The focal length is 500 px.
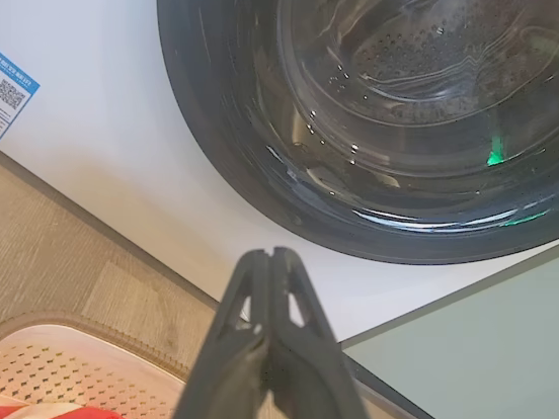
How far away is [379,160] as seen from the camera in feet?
1.660

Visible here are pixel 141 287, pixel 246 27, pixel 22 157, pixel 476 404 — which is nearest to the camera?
pixel 246 27

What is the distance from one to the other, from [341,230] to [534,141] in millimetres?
206

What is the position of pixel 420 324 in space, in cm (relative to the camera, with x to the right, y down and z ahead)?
(20.1, 16.4, 71.3)

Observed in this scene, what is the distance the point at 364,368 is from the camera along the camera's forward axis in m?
0.810

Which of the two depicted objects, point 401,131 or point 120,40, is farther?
point 401,131

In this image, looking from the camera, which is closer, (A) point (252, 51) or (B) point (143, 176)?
(A) point (252, 51)

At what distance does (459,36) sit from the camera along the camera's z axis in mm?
445

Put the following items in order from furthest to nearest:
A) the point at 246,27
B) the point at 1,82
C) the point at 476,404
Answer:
the point at 476,404 > the point at 1,82 > the point at 246,27

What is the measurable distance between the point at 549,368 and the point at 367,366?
0.279 meters

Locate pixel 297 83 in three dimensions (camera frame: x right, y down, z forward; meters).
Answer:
(0.017, -0.119, 0.469)

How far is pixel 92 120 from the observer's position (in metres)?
0.519

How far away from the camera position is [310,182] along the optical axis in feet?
1.643

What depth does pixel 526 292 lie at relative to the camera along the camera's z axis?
65.2 cm

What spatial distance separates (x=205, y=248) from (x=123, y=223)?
106 mm

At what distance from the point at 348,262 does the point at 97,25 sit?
15.02 inches

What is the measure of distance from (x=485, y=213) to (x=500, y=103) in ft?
0.363

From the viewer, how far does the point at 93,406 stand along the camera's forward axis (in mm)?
481

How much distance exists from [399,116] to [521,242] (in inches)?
7.19

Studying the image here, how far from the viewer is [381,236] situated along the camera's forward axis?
0.531 metres

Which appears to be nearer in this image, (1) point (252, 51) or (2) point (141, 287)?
(1) point (252, 51)

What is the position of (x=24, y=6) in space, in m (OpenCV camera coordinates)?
(-0.230, -0.184, 0.444)

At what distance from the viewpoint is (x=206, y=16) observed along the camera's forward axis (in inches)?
15.99
